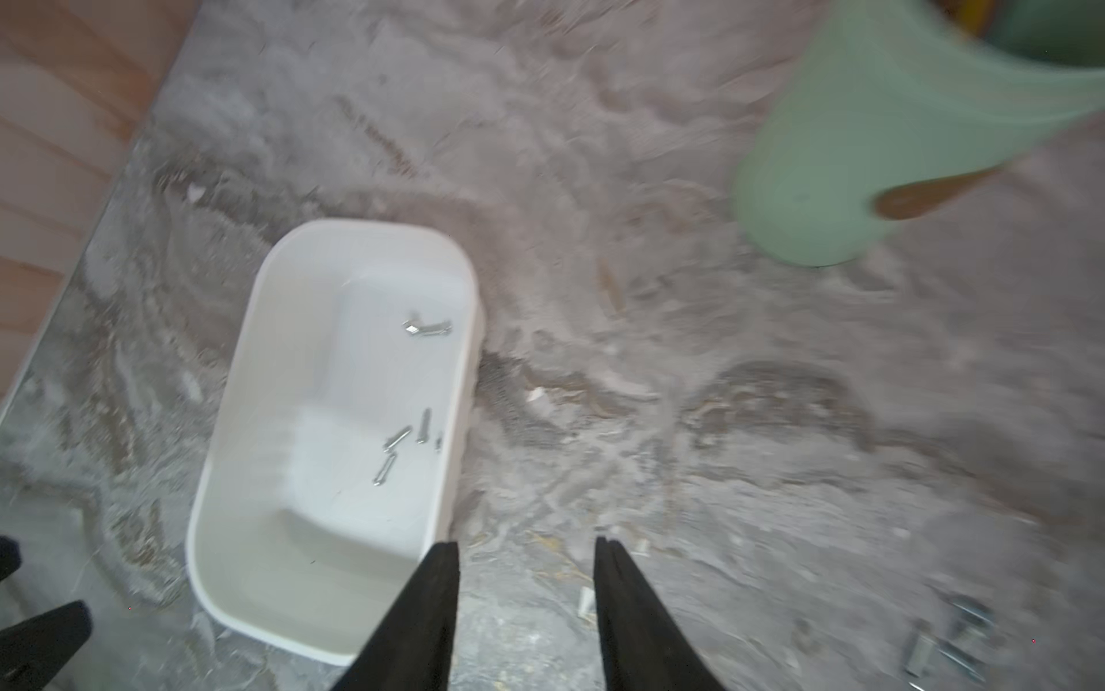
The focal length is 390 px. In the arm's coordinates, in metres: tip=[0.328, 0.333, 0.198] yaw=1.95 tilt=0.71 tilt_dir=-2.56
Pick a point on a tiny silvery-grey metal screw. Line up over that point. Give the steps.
Tiny silvery-grey metal screw: at (393, 454)
Spot straight below the gripper: (578, 479)
Offset right in the image ≈ -0.139 m
Offset up in the image ≈ 0.014 m
Image right, in the arm's axes = (cos(yaw), sin(yaw)) = (cos(1.95), sin(1.95)) = (-0.370, 0.929)
Image up, in the arm's axes = (-sin(yaw), cos(yaw)) = (-0.929, -0.370)
Move = offset right × image right + offset up × image up = -0.139 × (-0.370, 0.929) + 0.014 × (-0.929, -0.370) = (0.038, -0.134) m
New position = tip + move = (0.328, 0.333) + (0.038, -0.134) = (0.366, 0.199) m
Distance to move = √(0.038² + (-0.134)²) = 0.139 m
Already lined up (within 0.02 m)? 0.139 ≥ 0.02, so no
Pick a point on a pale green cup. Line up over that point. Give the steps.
Pale green cup: at (907, 104)
Spot straight below the gripper: (578, 479)
Offset right in the image ≈ 0.147 m
Offset up in the image ≈ 0.153 m
Image right, in the arm's axes = (cos(yaw), sin(yaw)) = (cos(1.95), sin(1.95)) = (-0.370, 0.929)
Image up, in the arm's axes = (-sin(yaw), cos(yaw)) = (-0.929, -0.370)
Move = offset right × image right + offset up × image up = 0.147 × (-0.370, 0.929) + 0.153 × (-0.929, -0.370) = (-0.197, 0.080) m
New position = tip + move = (0.328, 0.333) + (-0.197, 0.080) = (0.131, 0.413) m
Distance to move = √((-0.197)² + 0.080²) = 0.213 m
Already lined up (within 0.02 m)? 0.213 ≥ 0.02, so no
